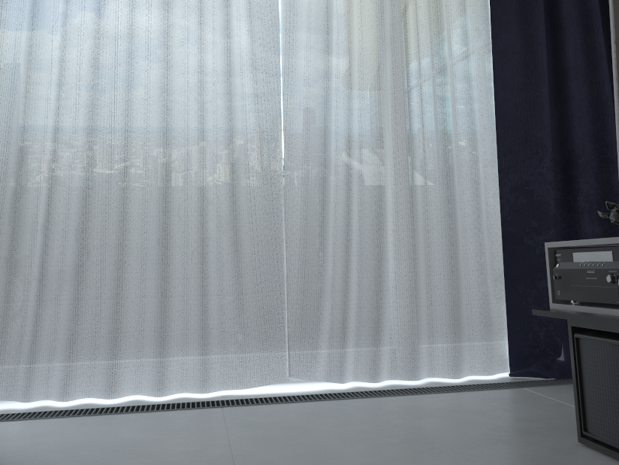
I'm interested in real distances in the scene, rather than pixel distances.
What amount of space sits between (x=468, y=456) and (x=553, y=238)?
4.39ft

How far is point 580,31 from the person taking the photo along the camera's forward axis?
112 inches

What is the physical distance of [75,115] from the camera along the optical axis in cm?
250

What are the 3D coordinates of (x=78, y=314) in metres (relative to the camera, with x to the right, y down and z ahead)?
(-0.82, 0.28, 2.41)

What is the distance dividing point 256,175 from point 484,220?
96 centimetres

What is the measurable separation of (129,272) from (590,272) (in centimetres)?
157

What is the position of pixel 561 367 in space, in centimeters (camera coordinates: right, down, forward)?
(100, 53, 272)

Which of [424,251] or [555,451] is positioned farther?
[424,251]

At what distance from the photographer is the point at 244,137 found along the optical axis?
2.59 metres

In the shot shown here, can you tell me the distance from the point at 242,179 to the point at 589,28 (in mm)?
1654

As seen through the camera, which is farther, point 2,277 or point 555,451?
point 2,277

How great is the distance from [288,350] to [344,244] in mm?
450

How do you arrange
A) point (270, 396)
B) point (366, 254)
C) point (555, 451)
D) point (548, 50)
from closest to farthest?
point (555, 451) < point (270, 396) < point (366, 254) < point (548, 50)

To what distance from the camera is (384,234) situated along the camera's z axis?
2.62 metres

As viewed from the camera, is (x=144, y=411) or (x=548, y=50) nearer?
(x=144, y=411)

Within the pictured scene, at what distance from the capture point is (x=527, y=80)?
2767mm

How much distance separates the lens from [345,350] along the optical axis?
2.58m

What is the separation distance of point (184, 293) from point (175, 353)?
0.22m

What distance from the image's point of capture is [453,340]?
264cm

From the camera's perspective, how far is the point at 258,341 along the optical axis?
254cm

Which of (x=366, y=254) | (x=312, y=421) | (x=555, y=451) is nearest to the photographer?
(x=555, y=451)

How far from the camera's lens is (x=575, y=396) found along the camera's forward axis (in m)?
1.72

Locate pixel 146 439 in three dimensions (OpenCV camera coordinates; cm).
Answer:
(-45, 56, 189)
